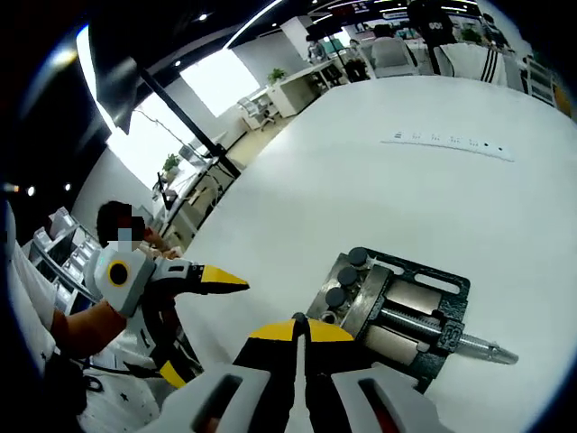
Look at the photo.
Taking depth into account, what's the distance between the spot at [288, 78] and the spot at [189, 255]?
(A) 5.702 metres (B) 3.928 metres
B
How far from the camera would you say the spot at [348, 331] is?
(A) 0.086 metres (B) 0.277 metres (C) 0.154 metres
C
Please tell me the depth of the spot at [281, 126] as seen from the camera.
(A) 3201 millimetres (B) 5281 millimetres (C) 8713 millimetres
A
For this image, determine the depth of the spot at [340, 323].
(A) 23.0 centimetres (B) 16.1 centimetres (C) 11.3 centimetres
B
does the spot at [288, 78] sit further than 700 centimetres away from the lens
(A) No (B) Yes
A
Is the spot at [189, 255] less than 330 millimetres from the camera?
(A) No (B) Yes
A
